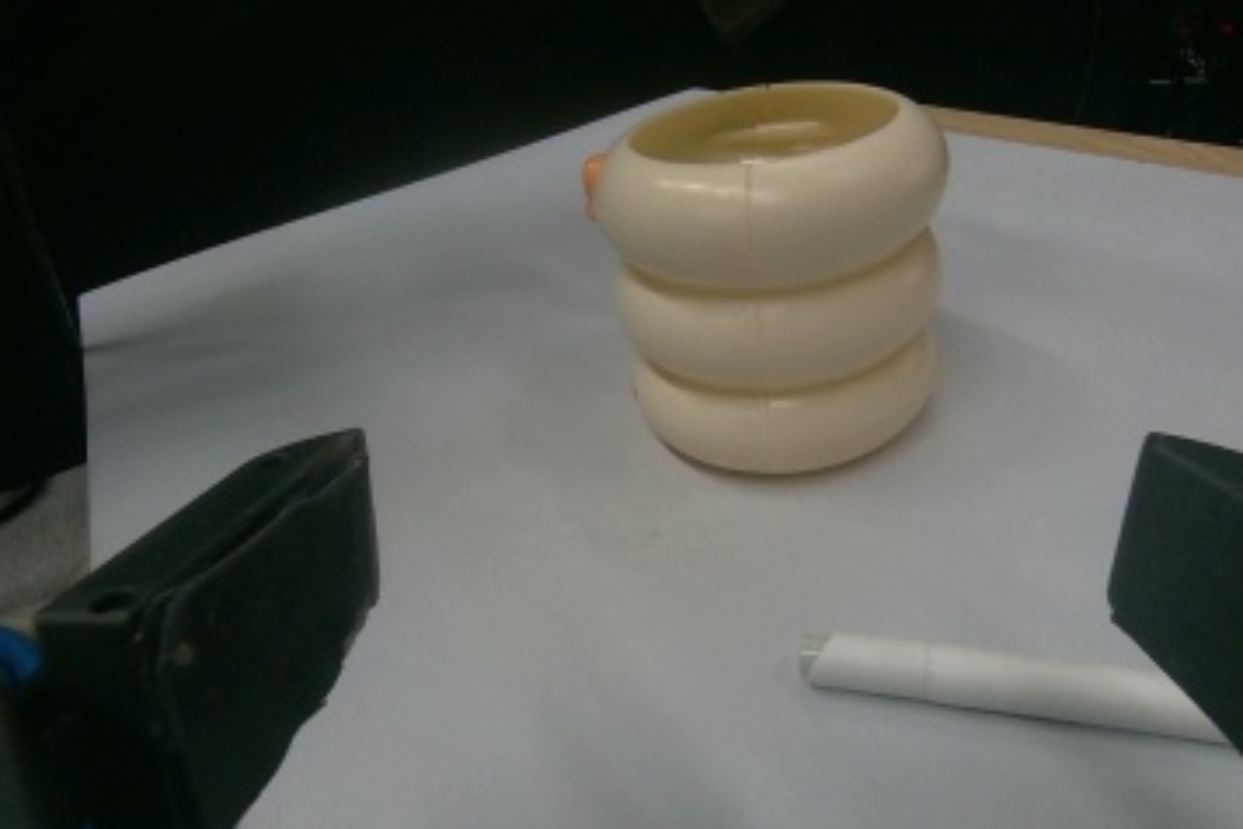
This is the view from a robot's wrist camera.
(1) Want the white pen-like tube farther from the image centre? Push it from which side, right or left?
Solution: Left.
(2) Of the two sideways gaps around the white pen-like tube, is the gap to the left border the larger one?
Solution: Yes.
